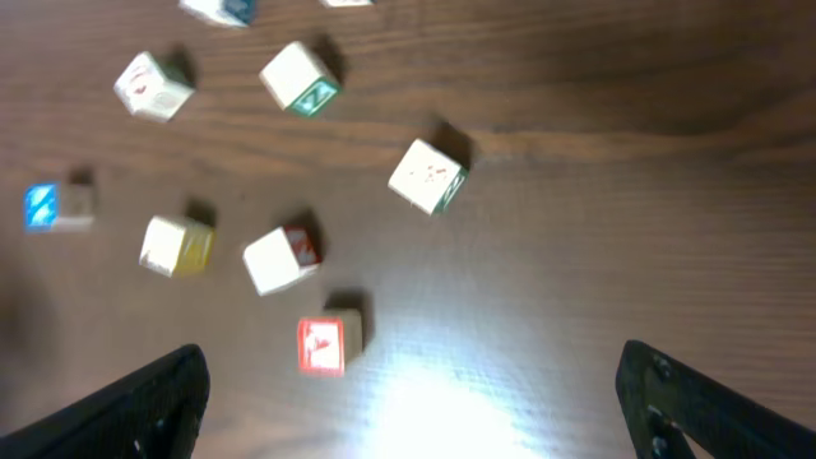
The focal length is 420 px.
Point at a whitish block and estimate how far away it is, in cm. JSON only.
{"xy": [154, 91], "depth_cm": 27.9}
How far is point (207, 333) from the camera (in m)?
0.308
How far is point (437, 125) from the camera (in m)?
0.257
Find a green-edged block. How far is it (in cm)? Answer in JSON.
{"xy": [315, 97], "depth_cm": 26.4}
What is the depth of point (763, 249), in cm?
20.9
